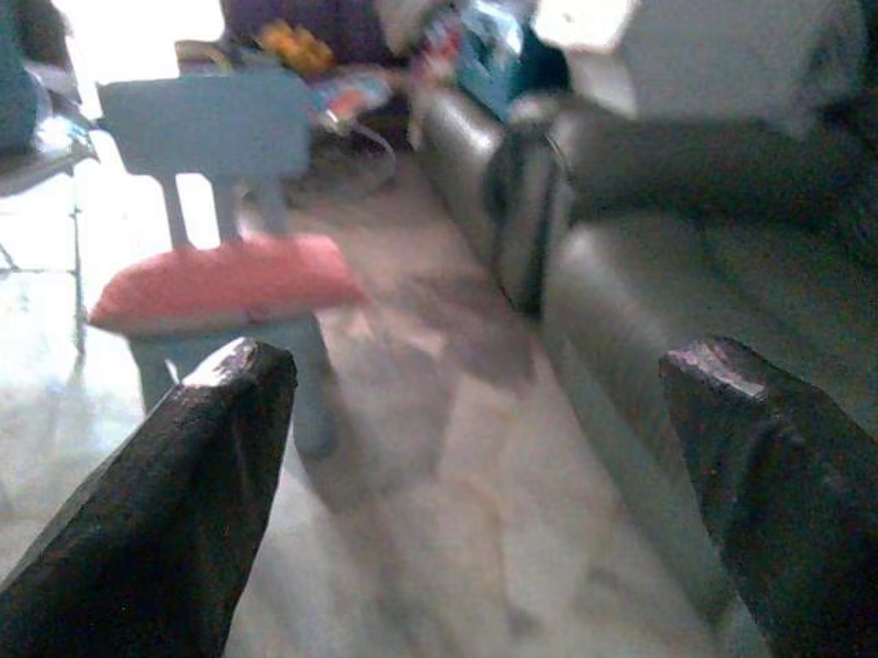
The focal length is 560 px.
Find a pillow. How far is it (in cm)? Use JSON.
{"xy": [257, 280], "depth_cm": 92.5}
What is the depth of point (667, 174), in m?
0.948
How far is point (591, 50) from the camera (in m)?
1.030
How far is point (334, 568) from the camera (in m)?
0.877
